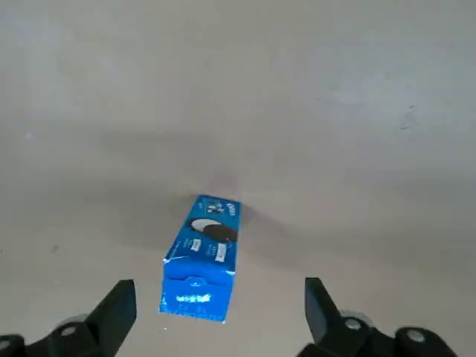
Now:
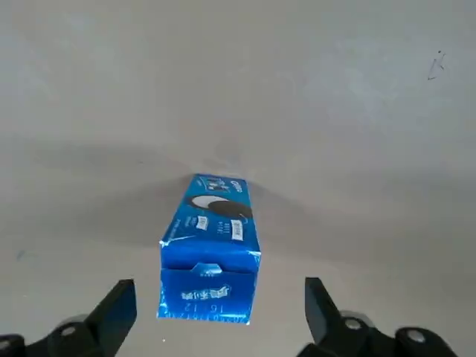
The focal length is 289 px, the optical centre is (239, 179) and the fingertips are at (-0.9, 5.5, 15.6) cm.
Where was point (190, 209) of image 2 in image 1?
[189, 231]
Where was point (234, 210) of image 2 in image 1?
[223, 235]
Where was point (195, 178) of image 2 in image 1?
[198, 199]
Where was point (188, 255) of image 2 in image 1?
[183, 270]
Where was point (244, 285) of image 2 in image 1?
[221, 294]
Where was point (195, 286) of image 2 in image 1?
[186, 292]
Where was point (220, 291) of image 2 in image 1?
[204, 297]
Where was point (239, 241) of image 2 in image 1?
[221, 263]
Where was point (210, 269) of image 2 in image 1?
[197, 281]
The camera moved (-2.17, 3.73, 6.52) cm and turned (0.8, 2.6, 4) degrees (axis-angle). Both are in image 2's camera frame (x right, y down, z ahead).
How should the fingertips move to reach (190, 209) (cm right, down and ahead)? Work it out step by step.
Same point in image 1: (189, 231)
Lens distortion: small
Without the rotation = (189, 231) rotated by (-0.8, -2.6, -4) degrees = (179, 240)
Disparity in y = 240 - 209 = 31 px
Pixels from centre = 240 - 179 = 61 px
Depth = (focal length · move down - pixels from centre · move ahead) / disparity = (289 · 3.73 - 61 · 6.52) / 31 = (1077.97 - 397.72) / 31 = 680.25 / 31 = 21.9 cm
Right of the camera = (x - centre x) · depth / focal length = (190 - 239) · 21.9 / 289 = -3.7 cm
Down from the camera = (y - centre y) · depth / focal length = (209 - 179) · 21.9 / 289 = 2.3 cm
From the fingertips = (right, down, depth) - fingertips = (-3.7, 2.3, 21.9) - (-0.9, 5.5, 15.6) = (-2.8, -3.2, 6.3) cm
Is that point where the fingertips would close? no
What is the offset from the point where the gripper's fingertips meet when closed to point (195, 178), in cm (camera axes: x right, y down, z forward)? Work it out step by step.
Same point in image 1: (198, 199)
Lens distortion: small
Without the rotation = (198, 199) rotated by (-0.8, -2.6, -4) degrees = (186, 207)
Disparity in y = 207 - 178 = 29 px
Pixels from centre = 207 - 179 = 28 px
Depth = (focal length · move down - pixels from centre · move ahead) / disparity = (289 · 3.73 - 28 · 6.52) / 29 = (1077.97 - 182.56) / 29 = 895.41 / 29 = 30.9 cm
Right of the camera = (x - centre x) · depth / focal length = (195 - 239) · 30.9 / 289 = -4.7 cm
Down from the camera = (y - centre y) · depth / focal length = (178 - 179) · 30.9 / 289 = -0.1 cm
From the fingertips = (right, down, depth) - fingertips = (-4.7, -0.1, 30.9) - (-0.9, 5.5, 15.6) = (-3.8, -5.6, 15.3) cm
Is that point where the fingertips would close? no
